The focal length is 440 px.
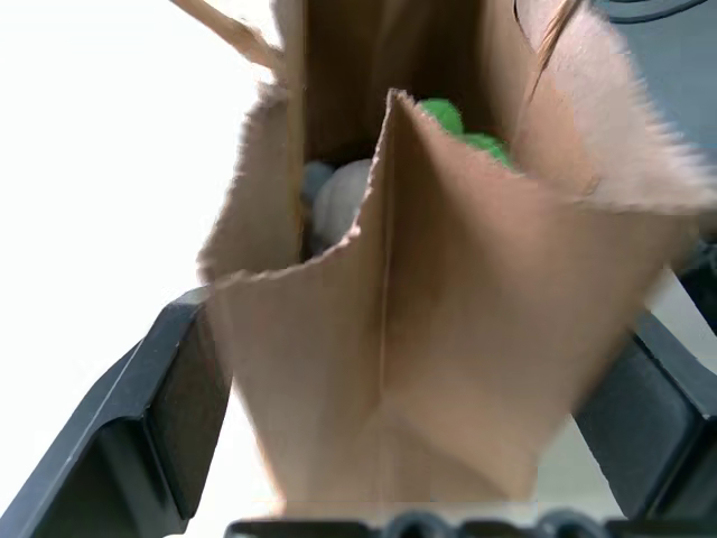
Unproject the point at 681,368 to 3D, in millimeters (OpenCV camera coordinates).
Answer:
(47, 14, 63)

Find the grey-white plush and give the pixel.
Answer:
(342, 202)

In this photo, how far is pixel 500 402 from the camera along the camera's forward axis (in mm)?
83

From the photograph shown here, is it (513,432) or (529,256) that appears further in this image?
(513,432)

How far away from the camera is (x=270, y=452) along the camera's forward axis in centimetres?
8.2

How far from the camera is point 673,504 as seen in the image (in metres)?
0.066

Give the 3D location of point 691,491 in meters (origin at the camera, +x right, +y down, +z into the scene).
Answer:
(0.049, 0.032, 0.064)

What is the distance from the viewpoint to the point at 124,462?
0.198 feet

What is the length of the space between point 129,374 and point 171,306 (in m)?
0.014

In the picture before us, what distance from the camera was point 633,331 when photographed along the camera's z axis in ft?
0.225

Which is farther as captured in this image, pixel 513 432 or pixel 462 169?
pixel 513 432

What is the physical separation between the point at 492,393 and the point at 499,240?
34 millimetres

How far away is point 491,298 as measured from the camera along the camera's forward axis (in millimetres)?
70

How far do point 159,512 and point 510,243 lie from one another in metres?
0.066

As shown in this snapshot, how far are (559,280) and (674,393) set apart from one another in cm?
2.3

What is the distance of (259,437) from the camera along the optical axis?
3.11 inches

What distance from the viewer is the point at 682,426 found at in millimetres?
61
